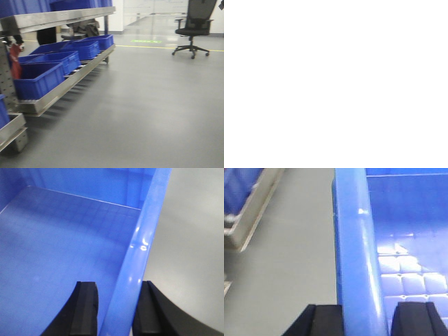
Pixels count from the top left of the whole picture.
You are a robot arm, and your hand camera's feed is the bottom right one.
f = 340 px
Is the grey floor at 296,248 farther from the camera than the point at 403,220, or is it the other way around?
grey floor at 296,248
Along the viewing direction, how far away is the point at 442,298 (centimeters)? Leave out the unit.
30.4
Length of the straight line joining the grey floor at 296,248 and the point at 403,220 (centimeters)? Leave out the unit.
101.6
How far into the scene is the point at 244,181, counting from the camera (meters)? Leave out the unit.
1.191
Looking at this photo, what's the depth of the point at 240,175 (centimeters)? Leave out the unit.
115.8
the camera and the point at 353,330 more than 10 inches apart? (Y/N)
N
